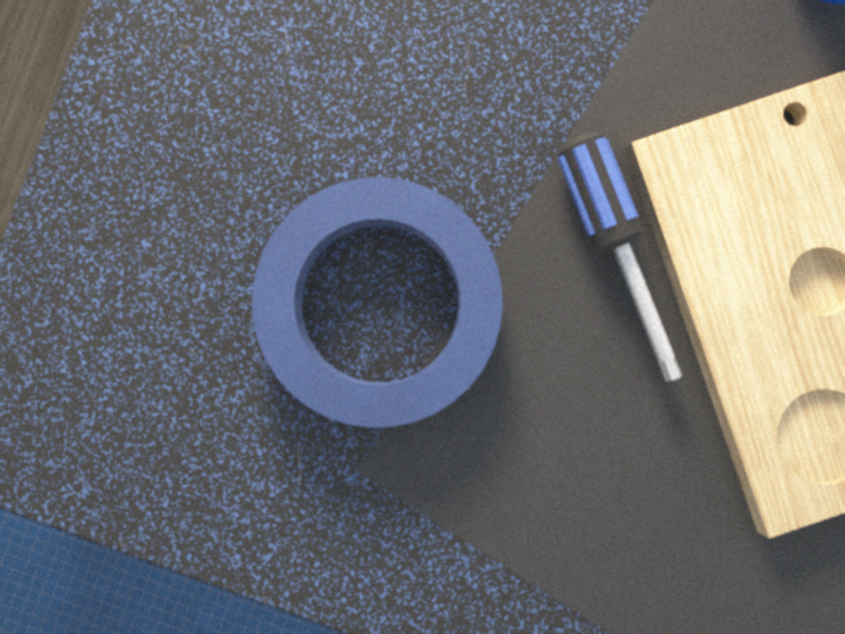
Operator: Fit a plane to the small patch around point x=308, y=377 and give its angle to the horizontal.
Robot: approximately 0 degrees
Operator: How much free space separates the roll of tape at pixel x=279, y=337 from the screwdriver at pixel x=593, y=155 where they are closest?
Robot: approximately 46mm
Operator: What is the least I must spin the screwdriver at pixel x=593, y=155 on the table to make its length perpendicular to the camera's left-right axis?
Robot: approximately 21 degrees
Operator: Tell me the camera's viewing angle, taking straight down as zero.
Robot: approximately 2 degrees
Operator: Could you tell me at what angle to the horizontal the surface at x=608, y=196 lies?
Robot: approximately 8 degrees
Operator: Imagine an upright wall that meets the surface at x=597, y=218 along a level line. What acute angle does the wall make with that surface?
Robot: approximately 38 degrees
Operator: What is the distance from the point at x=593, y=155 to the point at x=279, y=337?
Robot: approximately 166mm
